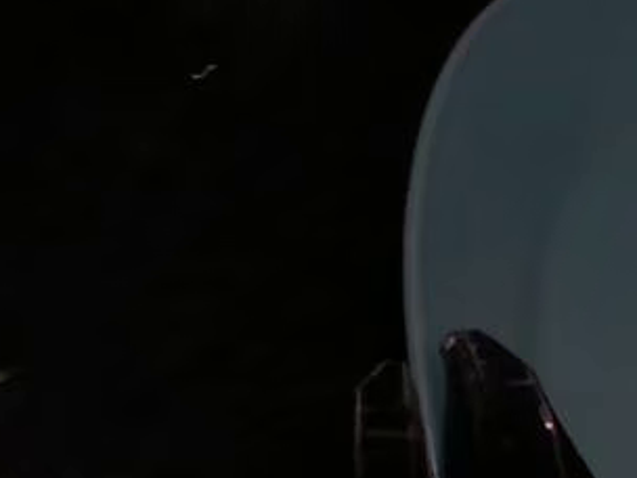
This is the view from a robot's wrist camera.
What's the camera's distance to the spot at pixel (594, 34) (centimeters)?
15.8 centimetres

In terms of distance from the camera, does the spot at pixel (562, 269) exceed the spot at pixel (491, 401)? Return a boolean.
True

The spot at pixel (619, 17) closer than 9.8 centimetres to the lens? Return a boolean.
False

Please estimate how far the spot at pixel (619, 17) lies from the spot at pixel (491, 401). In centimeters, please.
10.4 centimetres

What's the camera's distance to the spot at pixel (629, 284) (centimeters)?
14.8 centimetres

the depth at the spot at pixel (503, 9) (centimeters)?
14.0 centimetres

